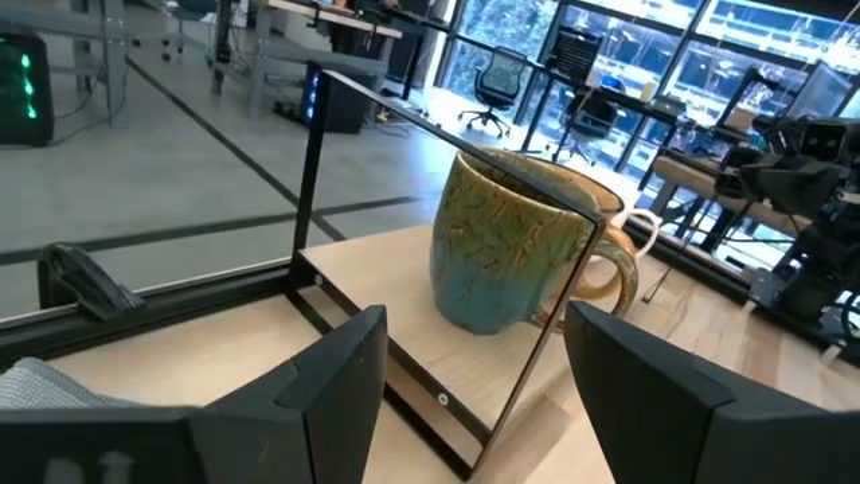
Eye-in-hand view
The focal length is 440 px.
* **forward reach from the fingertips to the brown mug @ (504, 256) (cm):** 14.8
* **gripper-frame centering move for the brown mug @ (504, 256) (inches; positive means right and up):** [1.3, -1.6]
